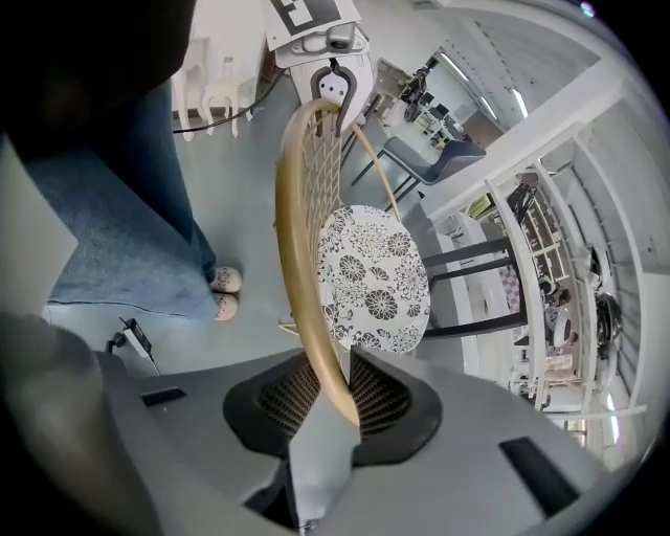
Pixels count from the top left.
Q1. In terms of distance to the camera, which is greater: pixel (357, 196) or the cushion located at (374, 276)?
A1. pixel (357, 196)

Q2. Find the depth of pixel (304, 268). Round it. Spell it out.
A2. eight centimetres

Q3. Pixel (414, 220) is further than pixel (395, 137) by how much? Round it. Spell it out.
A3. forty-two centimetres

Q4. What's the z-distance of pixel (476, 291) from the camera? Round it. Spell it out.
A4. one hundred ninety-eight centimetres

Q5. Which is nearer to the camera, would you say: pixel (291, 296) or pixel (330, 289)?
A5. pixel (291, 296)

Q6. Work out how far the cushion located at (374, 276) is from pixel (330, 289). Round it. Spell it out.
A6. fourteen centimetres

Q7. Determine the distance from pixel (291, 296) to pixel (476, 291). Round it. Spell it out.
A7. two hundred ninety-six centimetres

